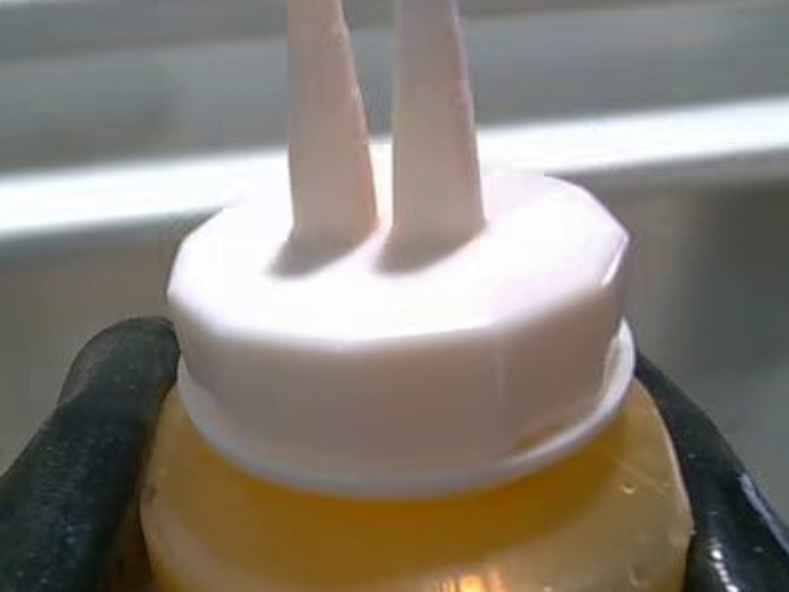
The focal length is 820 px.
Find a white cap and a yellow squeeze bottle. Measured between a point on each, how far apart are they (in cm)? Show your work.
White cap: pixel (410, 332), depth ≈ 5.3 cm
Yellow squeeze bottle: pixel (418, 522), depth ≈ 5.6 cm
Difference in the image plane ≈ 1.3 cm
Depth difference = 5.6 − 5.3 = 0.3 cm
Distance = √(difference in the image plane² + depth difference²) = √(1.3² + 0.3²) = 1.3 cm
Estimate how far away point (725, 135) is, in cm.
19.3
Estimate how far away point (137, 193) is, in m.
0.184
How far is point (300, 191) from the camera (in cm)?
6.2
